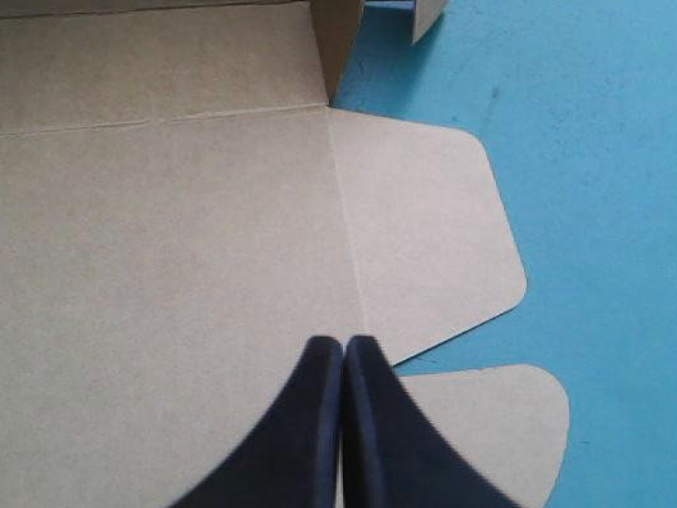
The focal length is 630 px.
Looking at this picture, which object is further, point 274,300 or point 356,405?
point 274,300

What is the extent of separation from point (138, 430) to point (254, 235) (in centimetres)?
12.1

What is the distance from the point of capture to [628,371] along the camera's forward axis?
0.354 metres

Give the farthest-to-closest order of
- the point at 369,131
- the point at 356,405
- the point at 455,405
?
the point at 369,131 > the point at 455,405 > the point at 356,405

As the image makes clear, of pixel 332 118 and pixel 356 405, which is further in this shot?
pixel 332 118

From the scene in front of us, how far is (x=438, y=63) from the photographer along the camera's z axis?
441 millimetres

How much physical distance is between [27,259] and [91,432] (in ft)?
0.349

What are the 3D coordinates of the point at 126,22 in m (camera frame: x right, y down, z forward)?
(-0.148, -0.162, 0.437)

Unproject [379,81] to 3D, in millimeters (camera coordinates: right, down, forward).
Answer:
(28, -119, 431)

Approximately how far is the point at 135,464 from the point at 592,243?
0.928ft

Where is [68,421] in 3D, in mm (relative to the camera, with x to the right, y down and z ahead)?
(-135, 83, 324)

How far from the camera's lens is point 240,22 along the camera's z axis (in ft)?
1.459

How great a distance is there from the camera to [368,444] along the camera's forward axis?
84 mm

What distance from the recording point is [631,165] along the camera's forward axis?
1.352 ft

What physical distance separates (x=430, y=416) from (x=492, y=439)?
0.108ft

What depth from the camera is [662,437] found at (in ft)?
1.116

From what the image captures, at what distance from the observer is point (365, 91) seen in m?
0.426

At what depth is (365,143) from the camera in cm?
40.8

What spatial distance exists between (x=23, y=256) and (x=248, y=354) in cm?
14.0

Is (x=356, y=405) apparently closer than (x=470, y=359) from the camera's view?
Yes

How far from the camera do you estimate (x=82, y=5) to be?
0.429 metres

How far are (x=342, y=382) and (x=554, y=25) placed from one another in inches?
17.31

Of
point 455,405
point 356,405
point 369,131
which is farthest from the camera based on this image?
point 369,131
